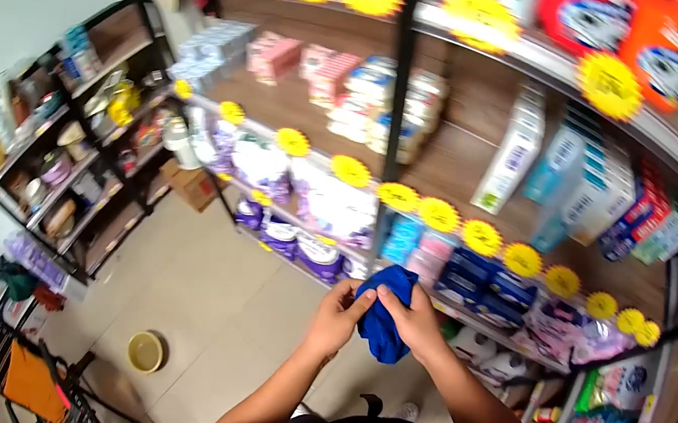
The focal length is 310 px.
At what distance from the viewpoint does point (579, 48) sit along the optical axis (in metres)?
0.251

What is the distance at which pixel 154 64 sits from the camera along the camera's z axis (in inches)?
56.89

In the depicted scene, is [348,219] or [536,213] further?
[348,219]

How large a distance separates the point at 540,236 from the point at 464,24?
1.583ft

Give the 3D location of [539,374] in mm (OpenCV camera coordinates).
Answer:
(911, 762, 1071)

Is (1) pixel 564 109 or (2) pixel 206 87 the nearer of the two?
(1) pixel 564 109

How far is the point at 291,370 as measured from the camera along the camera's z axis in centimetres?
39.8

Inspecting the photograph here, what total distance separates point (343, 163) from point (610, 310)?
0.757m

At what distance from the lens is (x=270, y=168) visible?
1094mm

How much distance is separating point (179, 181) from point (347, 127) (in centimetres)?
152.3

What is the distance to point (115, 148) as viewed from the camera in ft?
4.978

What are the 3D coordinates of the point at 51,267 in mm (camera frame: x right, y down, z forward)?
(-1770, 394, 1300)

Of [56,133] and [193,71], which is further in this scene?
[56,133]

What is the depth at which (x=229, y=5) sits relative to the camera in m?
0.922

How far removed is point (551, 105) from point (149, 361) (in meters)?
2.045

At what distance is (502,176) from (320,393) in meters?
1.336

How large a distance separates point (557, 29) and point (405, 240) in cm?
78.2

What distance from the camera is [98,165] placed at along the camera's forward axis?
1445 mm

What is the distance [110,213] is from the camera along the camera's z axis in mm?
1684

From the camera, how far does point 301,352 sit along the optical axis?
0.412 m

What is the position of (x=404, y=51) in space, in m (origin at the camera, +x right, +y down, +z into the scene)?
(0.098, -0.232, 0.408)

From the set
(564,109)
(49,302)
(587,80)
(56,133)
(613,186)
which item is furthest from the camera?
(49,302)

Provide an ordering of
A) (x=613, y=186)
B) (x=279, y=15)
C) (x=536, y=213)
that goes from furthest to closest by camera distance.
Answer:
1. (x=279, y=15)
2. (x=536, y=213)
3. (x=613, y=186)
